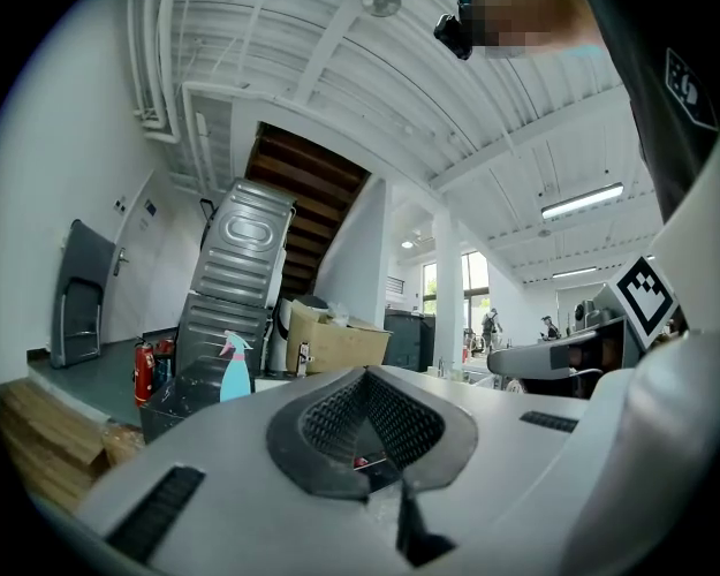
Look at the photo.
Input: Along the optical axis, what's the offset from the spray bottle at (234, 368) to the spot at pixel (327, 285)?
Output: 2.07 m.
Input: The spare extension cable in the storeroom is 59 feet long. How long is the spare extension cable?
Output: The spare extension cable is 59 feet long.
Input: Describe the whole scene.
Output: A fisheye view shows a workshop-like room with white walls, a white beamed ceiling and a staircase with dark wooden steps. Below the stairs are stacked grey cases, an open cardboard box, a red fire extinguisher and a light blue spray bottle. A grey surface with a black gripper fills the foreground, and a person's arm in a dark sleeve reaches in at the upper right.
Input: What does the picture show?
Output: It shows a fisheye view over a gripper in a white workshop-like room with stairs, stacked grey cases, a cardboard box and a spray bottle.
